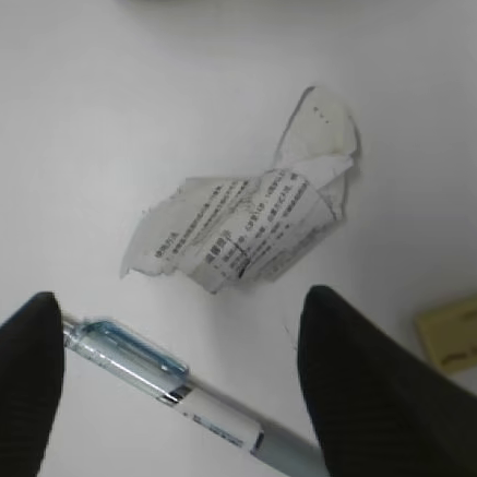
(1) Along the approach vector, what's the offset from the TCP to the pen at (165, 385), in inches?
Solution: roughly 2.4 in
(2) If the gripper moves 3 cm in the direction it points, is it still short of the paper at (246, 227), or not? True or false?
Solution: true
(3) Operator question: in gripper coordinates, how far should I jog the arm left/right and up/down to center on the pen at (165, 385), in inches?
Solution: left: 0.2 in, down: 2.7 in
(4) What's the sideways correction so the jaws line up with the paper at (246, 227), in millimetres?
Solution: right: 21 mm
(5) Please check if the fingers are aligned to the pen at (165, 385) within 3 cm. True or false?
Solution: false
